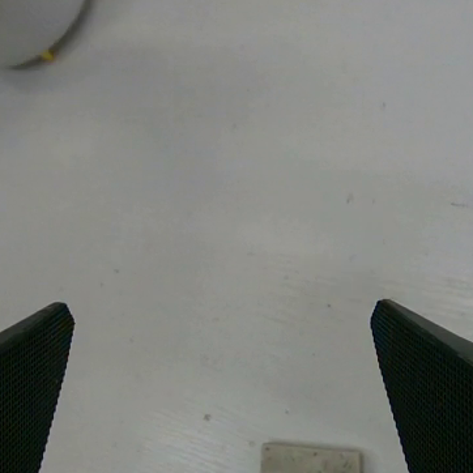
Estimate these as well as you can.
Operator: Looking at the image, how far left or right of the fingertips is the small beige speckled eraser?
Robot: Just about 4.0 cm to the right.
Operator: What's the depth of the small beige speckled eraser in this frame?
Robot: Approximately 27.9 cm.
